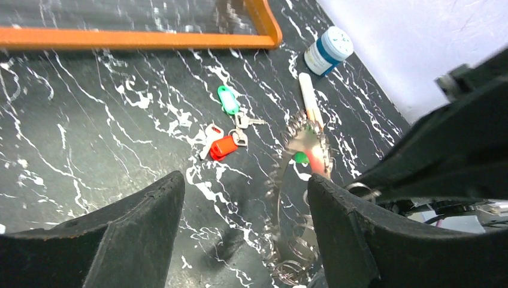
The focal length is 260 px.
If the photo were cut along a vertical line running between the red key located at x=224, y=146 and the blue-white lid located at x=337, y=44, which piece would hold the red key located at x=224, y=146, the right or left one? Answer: left
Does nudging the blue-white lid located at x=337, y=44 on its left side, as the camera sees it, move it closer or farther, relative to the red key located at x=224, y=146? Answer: farther
